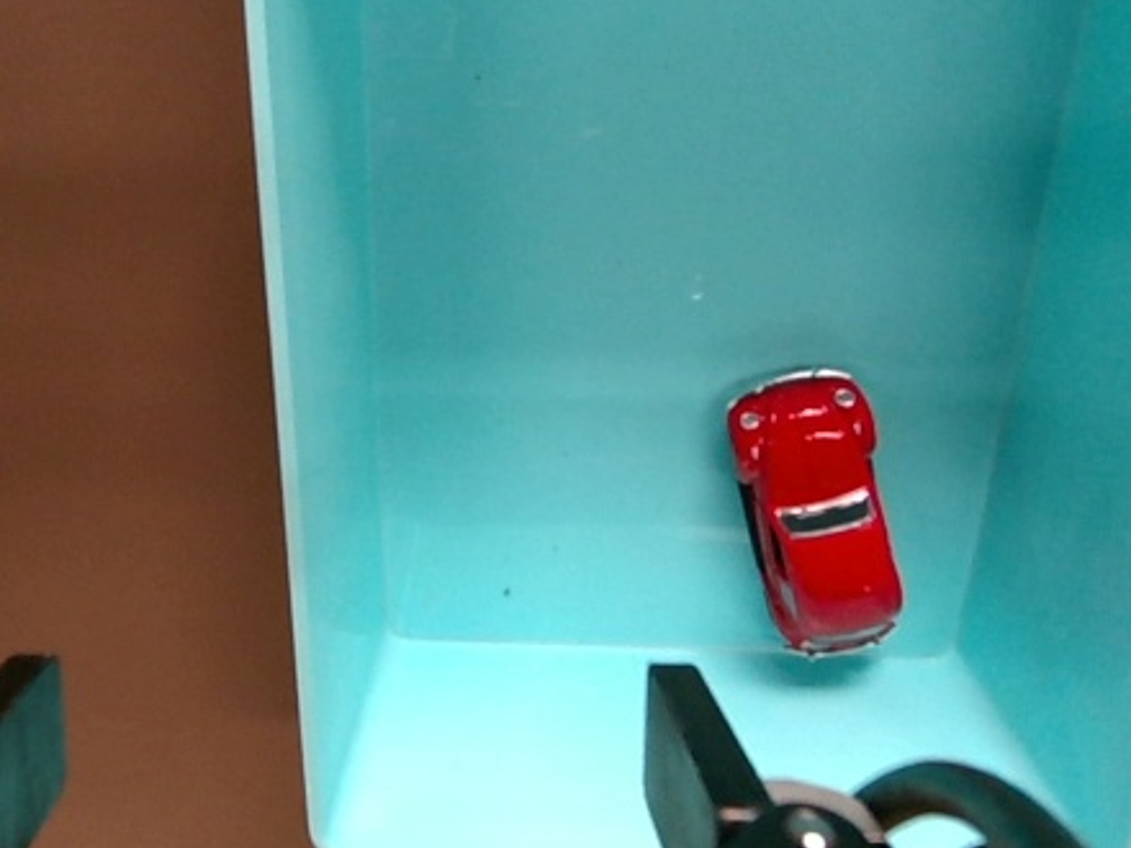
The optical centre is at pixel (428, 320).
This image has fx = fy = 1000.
**Give the glossy red beetle toy's coordinates in the camera frame, in centimetres, with axes x right, y down, z forward.**
(12.4, 3.8, 33.0)

